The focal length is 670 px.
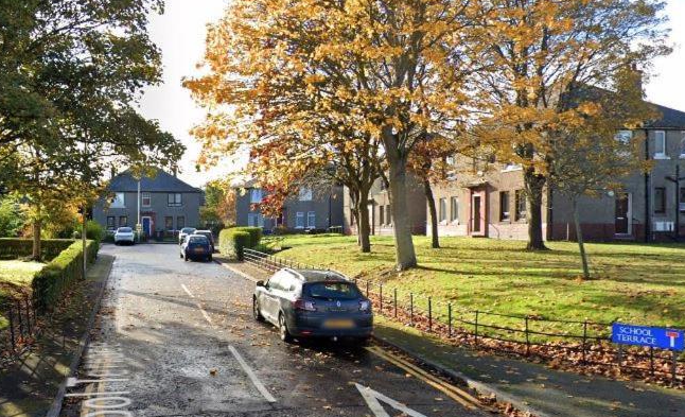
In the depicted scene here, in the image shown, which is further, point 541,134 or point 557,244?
point 557,244

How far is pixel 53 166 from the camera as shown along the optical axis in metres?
19.1

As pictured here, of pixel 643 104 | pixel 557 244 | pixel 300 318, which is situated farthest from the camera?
pixel 557 244

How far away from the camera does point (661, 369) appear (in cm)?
1153

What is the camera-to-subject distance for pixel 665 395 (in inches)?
398

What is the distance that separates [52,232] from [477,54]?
3467 centimetres

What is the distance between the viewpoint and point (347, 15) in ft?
60.7

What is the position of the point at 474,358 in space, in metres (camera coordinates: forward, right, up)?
(12.52, 2.40, -2.74)

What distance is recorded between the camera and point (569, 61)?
25.0m

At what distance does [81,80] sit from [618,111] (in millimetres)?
19529

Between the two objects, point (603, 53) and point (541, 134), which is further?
point (603, 53)

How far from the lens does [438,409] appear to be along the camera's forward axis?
9.37 metres

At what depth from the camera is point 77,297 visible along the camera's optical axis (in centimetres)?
2130

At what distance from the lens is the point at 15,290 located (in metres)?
21.7

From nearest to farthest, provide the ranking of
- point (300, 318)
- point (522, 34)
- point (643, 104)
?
point (300, 318), point (522, 34), point (643, 104)

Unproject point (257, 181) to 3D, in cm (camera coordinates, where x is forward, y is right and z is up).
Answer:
(2619, -339, 105)

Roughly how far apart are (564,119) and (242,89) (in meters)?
9.34

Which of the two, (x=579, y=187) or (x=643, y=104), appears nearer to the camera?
(x=579, y=187)

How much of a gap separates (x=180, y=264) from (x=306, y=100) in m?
19.3

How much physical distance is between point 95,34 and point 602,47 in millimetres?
18196

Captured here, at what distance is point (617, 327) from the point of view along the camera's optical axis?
36.3 ft

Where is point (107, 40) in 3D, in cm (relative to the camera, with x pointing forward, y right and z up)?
(1901, -687, 490)

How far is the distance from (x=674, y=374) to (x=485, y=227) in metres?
31.6
